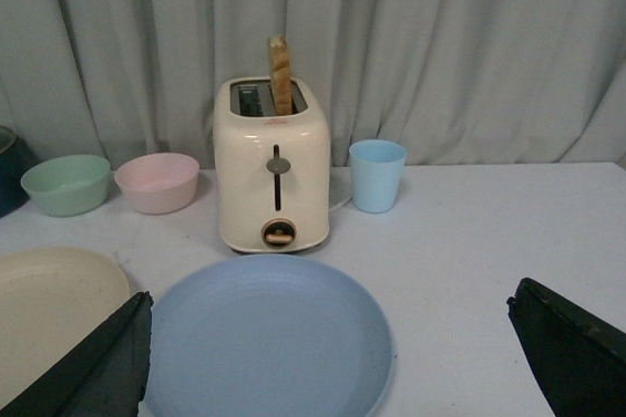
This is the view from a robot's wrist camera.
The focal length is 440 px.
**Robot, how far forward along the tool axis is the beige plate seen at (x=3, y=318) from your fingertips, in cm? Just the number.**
23.9

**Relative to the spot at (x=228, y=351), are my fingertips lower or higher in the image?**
Higher

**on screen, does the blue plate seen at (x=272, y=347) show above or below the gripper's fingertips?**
Below

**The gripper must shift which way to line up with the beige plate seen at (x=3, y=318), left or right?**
left

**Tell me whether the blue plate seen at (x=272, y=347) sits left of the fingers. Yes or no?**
Yes

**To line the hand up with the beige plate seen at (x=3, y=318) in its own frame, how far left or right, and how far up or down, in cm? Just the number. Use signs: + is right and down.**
[-28.3, 25.5]

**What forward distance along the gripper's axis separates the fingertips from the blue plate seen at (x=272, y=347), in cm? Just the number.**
20.5

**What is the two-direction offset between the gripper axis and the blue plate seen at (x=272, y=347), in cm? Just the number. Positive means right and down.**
[-1.5, 25.6]

